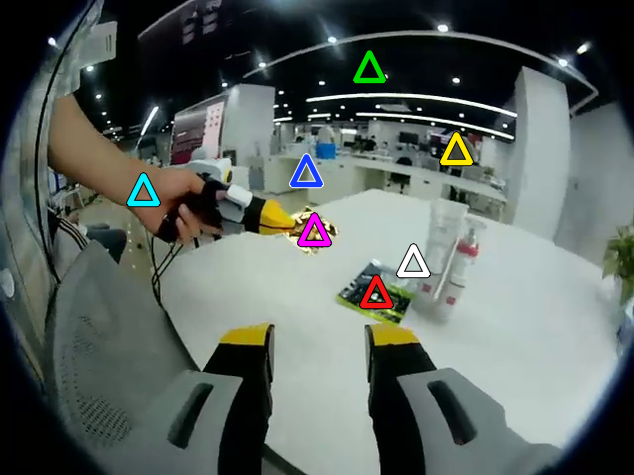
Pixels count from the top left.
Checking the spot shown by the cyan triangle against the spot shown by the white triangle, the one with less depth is the spot shown by the cyan triangle.
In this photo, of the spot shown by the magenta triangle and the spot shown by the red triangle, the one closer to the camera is the spot shown by the magenta triangle.
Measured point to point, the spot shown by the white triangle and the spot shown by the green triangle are 4.465 m apart.
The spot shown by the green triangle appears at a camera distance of 3.172 m.
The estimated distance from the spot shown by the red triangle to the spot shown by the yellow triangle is 4.363 m.
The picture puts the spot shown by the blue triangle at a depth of 4.056 m.
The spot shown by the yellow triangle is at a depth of 3.294 m.
